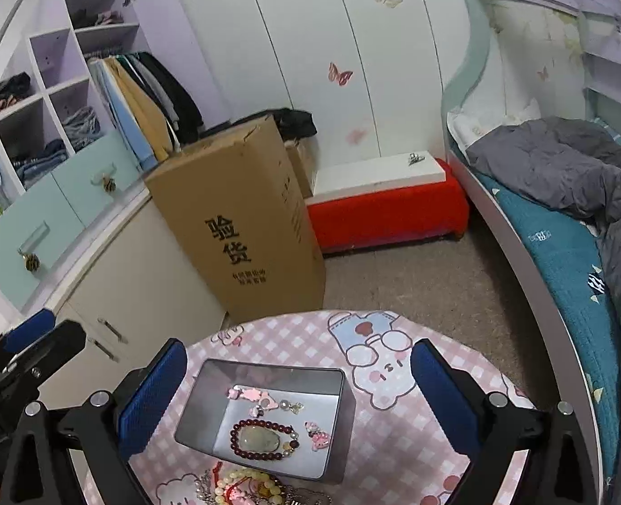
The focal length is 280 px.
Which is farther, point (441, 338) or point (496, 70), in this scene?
point (496, 70)

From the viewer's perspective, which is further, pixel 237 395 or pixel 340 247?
pixel 340 247

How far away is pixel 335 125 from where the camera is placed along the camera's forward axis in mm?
1344

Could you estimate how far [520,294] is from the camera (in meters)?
0.963

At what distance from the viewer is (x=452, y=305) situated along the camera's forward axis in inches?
41.88

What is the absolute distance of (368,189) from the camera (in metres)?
1.235

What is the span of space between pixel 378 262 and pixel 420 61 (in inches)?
41.79

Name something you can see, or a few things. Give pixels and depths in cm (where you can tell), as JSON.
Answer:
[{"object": "tall cardboard box", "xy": [235, 222], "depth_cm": 91.8}, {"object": "pink checked cloth", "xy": [388, 443], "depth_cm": 20.0}, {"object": "silver metal tin", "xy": [208, 389], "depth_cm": 24.5}, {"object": "cream bead bracelet", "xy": [249, 488]}, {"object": "grey duvet", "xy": [577, 159]}, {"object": "pale jade pendant", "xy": [260, 439], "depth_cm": 22.7}]

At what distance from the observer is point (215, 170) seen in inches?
30.88

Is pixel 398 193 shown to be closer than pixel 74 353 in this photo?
No

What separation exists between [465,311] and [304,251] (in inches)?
28.24

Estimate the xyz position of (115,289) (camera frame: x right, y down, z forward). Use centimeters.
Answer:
(-59.7, 10.8, 69.4)

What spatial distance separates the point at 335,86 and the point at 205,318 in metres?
1.259

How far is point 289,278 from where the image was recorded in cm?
108.3

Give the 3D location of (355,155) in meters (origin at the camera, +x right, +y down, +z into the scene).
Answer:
(0.247, -0.529, 1.440)

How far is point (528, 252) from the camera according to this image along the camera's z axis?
651 millimetres

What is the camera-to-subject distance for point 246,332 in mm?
351

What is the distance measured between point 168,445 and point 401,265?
1259 millimetres
